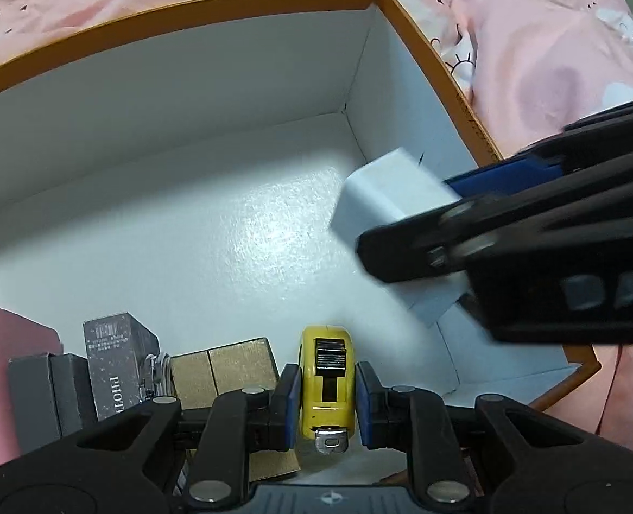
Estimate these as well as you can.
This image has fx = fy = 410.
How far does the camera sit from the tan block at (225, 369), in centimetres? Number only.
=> 16.2
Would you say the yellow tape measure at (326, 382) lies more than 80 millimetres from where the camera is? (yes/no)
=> Yes.
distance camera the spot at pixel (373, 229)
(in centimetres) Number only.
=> 12.1
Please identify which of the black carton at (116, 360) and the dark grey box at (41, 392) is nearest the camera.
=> dark grey box
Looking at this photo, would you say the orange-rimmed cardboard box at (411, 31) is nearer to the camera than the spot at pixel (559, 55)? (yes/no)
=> Yes.
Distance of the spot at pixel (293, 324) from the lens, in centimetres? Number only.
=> 22.5
